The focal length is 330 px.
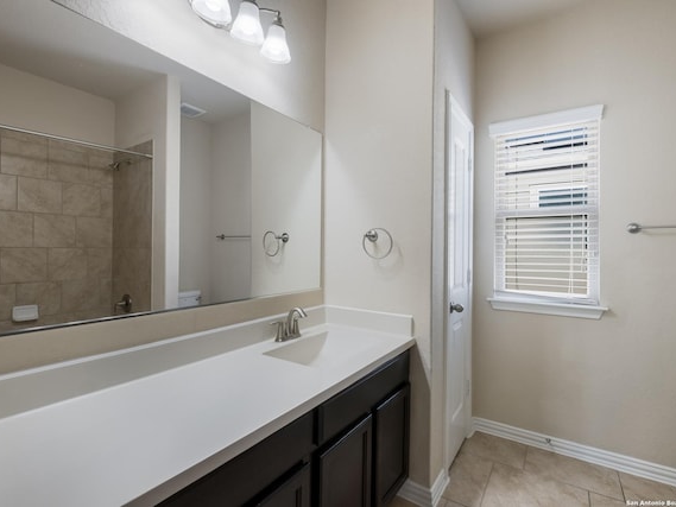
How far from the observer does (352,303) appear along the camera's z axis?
183cm

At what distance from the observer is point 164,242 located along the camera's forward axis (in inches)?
48.8

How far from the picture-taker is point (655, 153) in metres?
1.77

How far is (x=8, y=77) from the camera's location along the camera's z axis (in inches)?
35.9

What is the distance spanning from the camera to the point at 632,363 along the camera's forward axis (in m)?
1.84

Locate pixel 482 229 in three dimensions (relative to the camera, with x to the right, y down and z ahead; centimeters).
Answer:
(104, -17, 231)

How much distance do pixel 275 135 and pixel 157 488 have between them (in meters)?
1.50

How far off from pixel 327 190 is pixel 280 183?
29 cm

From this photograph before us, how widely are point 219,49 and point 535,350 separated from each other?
2449 millimetres

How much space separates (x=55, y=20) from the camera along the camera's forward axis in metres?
0.97

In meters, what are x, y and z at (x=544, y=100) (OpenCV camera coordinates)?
(1.35, -1.00, 2.10)

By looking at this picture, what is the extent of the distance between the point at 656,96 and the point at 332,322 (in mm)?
2207

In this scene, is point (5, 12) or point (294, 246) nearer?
point (5, 12)

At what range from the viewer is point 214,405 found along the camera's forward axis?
0.91 meters

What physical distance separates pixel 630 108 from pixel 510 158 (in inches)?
25.8

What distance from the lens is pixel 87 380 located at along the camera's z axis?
98 cm

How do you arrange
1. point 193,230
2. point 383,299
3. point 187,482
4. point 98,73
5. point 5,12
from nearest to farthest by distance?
point 187,482 → point 5,12 → point 98,73 → point 193,230 → point 383,299

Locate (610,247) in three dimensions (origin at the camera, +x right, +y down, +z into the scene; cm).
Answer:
(162, -4, 190)

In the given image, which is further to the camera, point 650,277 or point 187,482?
point 650,277

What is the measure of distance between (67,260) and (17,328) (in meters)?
0.21

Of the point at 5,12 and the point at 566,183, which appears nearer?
the point at 5,12

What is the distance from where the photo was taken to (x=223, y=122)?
143 centimetres

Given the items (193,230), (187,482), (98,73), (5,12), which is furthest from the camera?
(193,230)
